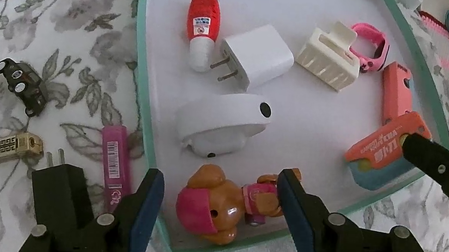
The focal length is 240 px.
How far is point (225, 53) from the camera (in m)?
0.178
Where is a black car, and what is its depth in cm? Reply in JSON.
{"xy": [26, 84], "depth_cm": 14.3}
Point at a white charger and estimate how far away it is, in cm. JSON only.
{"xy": [257, 56], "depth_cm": 16.4}
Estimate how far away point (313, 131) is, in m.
0.180
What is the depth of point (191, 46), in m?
0.176
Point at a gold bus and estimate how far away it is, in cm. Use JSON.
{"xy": [21, 145], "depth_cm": 13.8}
